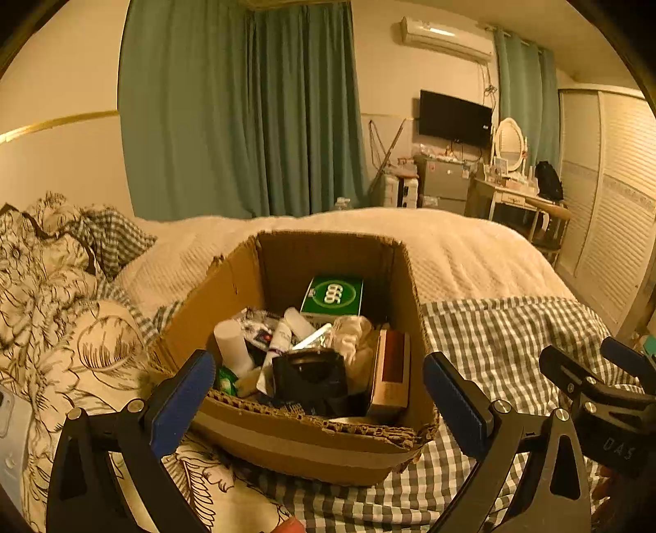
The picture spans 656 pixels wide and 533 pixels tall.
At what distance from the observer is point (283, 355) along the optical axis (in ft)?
0.744

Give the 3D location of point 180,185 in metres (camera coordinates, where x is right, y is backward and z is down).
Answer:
(-0.709, -1.100, -0.488)

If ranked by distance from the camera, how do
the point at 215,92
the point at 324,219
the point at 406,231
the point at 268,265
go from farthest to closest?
1. the point at 215,92
2. the point at 324,219
3. the point at 406,231
4. the point at 268,265

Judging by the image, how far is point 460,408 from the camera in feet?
0.219

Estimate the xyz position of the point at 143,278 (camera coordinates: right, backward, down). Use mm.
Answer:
(-400, -480, -5)

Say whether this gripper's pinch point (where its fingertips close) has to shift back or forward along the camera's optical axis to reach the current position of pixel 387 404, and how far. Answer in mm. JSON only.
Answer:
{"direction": "forward", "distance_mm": 42}

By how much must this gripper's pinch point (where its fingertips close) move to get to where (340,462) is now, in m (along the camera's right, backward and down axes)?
(0.016, -0.012, 0.092)

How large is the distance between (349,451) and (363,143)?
2.241 metres

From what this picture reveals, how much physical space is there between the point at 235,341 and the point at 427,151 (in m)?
2.205

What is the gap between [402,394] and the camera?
17.7 centimetres

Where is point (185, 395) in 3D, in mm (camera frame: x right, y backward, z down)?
(-47, -73, 40)

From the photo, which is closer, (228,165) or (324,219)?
(324,219)

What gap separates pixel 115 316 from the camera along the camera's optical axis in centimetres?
21.1

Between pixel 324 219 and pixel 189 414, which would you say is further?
pixel 324 219

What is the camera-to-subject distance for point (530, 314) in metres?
0.313

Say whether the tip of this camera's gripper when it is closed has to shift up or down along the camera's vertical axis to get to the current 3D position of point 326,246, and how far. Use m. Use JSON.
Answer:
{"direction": "up", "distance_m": 0.083}

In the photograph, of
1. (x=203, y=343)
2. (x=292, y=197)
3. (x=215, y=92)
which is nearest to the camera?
(x=203, y=343)

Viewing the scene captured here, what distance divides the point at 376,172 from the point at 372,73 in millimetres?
946

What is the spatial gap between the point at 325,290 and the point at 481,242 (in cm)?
42.6

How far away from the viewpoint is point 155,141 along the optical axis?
83.1 centimetres

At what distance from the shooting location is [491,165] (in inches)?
66.57

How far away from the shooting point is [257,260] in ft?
1.244

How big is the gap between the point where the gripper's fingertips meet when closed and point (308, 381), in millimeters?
107

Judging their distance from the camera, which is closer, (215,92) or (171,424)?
(171,424)

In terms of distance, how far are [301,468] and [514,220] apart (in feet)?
7.971

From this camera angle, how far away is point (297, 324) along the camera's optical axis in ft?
0.983

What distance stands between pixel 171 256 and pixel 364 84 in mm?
2115
